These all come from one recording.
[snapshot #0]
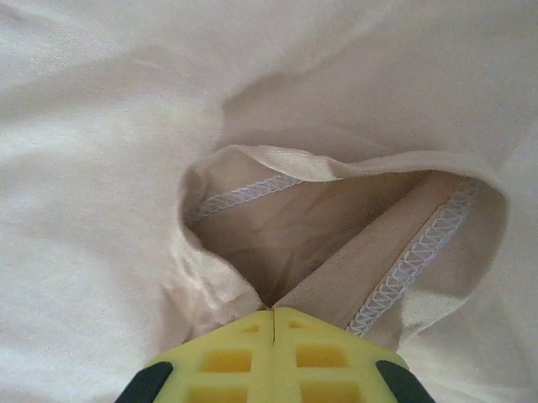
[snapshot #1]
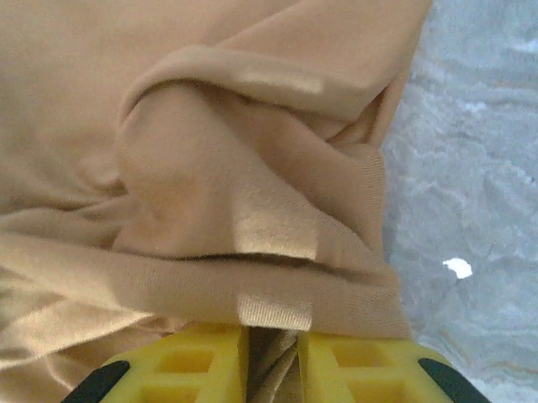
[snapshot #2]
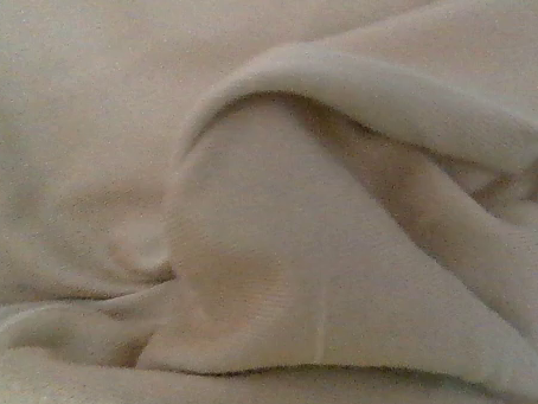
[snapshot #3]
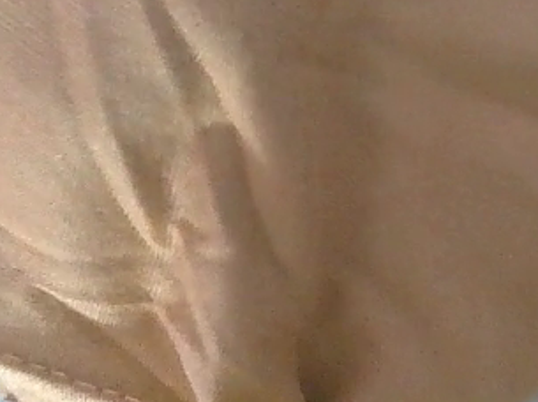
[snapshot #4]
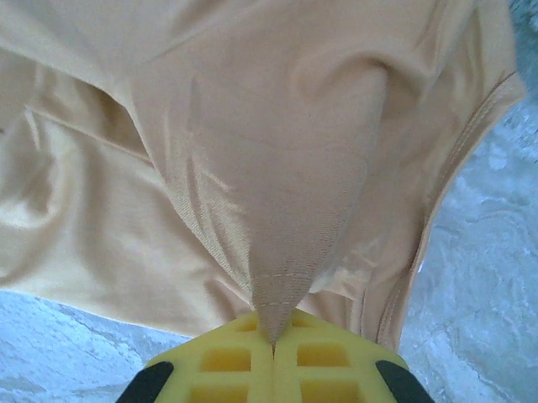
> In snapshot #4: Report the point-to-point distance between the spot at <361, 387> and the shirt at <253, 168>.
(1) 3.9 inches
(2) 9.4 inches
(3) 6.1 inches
(1)
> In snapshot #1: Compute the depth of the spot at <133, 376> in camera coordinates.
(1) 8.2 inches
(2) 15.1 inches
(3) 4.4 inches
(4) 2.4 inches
(4)
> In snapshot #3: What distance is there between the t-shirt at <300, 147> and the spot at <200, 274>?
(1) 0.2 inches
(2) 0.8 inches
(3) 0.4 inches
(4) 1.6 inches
(2)
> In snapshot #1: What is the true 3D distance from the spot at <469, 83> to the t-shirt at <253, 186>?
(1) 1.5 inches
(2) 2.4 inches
(2)
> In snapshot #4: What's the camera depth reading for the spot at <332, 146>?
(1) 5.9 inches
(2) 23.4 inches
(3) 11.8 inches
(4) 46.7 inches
(1)
